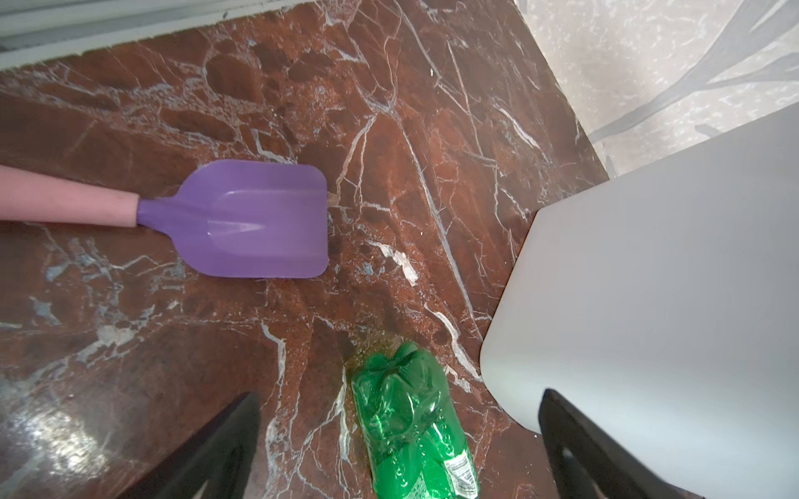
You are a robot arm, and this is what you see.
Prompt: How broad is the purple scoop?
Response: around 6.8 centimetres

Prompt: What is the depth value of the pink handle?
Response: around 13.6 centimetres

